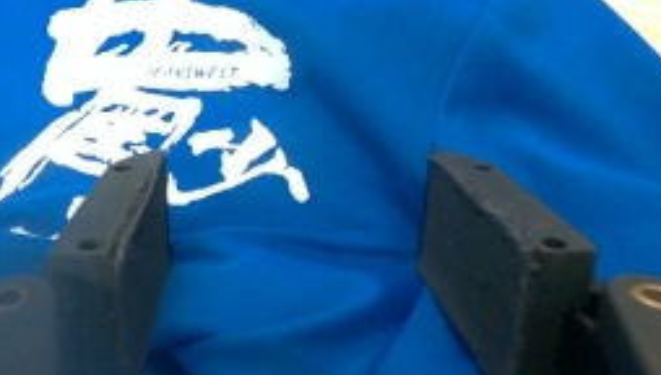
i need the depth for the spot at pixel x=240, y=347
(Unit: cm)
Roughly 9.1 centimetres.
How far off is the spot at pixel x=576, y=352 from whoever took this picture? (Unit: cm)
The spot at pixel x=576, y=352 sits about 7.6 centimetres away.
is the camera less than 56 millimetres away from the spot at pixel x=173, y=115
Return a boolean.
False
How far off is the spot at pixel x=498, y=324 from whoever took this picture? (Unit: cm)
I'd say 8.2 centimetres.
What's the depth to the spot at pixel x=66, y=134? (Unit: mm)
Roughly 118 millimetres from the viewpoint.
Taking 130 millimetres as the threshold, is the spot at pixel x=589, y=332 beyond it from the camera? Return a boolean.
False
